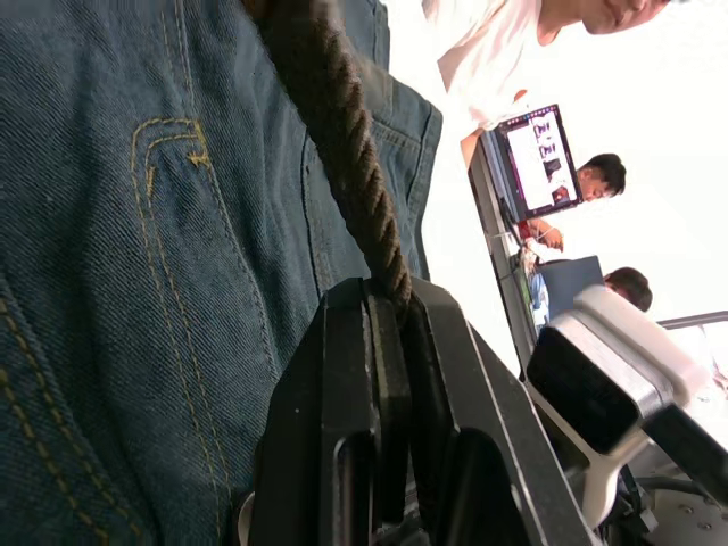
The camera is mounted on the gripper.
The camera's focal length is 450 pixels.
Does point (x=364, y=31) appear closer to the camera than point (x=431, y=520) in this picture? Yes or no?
no
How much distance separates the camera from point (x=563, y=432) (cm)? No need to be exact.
approximately 17 cm
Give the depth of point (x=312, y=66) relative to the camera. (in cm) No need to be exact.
approximately 6 cm
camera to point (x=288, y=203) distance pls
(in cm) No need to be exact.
approximately 21 cm
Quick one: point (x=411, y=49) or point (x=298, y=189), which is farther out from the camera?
point (x=411, y=49)
